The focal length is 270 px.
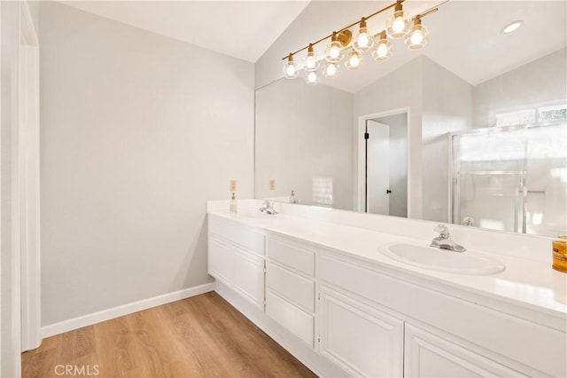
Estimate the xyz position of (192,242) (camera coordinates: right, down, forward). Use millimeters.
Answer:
(-881, 520, 2637)

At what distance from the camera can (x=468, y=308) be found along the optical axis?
92cm

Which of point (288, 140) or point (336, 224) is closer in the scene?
point (336, 224)

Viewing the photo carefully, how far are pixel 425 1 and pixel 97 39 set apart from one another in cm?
232

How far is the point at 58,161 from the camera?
1979mm

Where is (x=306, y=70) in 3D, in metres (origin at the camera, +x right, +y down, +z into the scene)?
(0.21, -1.05, 2.40)

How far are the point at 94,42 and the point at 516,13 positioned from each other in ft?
8.81

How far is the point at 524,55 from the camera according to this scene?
123 centimetres

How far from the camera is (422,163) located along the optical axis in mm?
1562

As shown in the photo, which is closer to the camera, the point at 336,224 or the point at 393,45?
the point at 393,45

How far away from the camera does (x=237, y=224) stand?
221 centimetres

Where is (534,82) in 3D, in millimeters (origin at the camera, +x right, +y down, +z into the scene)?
(1110, -468, 1201)

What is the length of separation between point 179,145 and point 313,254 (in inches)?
66.4

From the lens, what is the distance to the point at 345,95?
2025mm

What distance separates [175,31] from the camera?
2.40 meters

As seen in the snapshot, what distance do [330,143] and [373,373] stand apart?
59.9 inches

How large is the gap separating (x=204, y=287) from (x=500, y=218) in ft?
8.07

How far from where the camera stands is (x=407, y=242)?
148 cm

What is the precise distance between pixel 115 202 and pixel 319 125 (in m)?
1.80

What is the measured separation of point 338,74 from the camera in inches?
82.3

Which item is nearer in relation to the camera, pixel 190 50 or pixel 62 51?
pixel 62 51

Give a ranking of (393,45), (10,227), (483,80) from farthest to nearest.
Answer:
(393,45), (483,80), (10,227)

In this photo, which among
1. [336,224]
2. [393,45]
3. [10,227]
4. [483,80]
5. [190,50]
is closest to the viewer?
[10,227]
